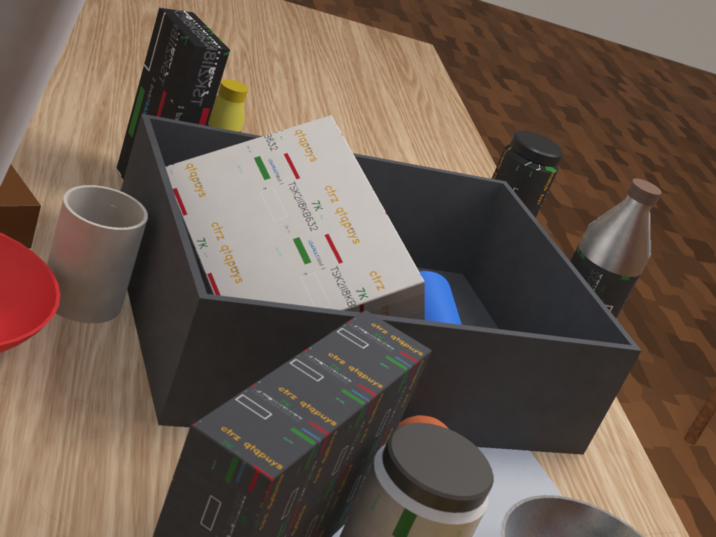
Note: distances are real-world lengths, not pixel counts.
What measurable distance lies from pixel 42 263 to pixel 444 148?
0.78 metres

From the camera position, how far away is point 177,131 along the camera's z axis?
106.7 cm

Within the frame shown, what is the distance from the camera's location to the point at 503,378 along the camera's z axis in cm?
95.5

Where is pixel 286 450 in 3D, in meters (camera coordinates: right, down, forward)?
(-0.041, 0.104, 0.648)

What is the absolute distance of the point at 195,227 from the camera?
3.136ft

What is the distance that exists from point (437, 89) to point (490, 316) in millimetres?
690

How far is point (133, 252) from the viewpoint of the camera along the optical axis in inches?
37.11

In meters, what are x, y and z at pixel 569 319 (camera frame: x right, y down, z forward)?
(0.200, 0.048, 1.075)

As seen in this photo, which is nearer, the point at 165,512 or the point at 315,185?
the point at 165,512

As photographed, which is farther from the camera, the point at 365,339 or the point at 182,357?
the point at 182,357

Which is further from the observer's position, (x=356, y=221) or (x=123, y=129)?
(x=123, y=129)

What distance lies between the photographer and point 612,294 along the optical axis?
1.12m

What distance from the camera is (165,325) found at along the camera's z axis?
889 millimetres

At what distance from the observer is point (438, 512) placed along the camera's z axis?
2.421ft

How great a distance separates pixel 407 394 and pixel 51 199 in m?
0.48

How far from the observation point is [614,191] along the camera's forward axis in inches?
150.53

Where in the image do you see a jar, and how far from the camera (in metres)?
(422, 486), 0.731 metres

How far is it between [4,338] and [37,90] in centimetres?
44.6
